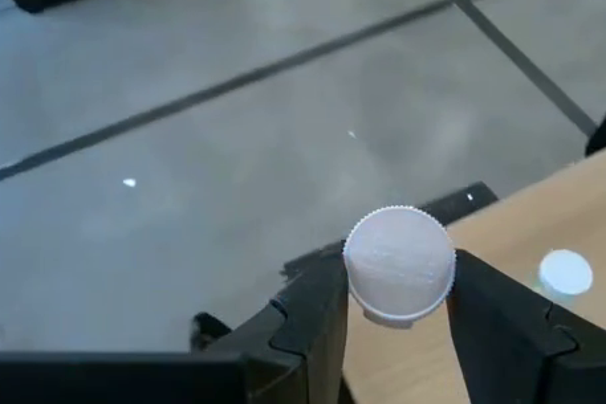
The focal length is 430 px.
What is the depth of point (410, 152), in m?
1.537
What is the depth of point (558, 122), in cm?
156.6
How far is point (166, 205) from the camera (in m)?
1.516
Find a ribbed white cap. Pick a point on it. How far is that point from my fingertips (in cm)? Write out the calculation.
Where the fingertips would meet: at (404, 270), depth ~ 11.0 cm
Ribbed white cap: at (397, 261), depth ~ 10.0 cm
Ahead = object depth - fingertip depth = 10.0 - 11.0 = -1.0 cm
Right of the fingertips ~ -0.3 cm
Down from the fingertips ~ -0.4 cm
Total distance = sqrt(ahead**2 + right**2 + down**2) = sqrt((-1.0)**2 + (-0.3)**2 + (-0.4)**2) = 1.1 cm
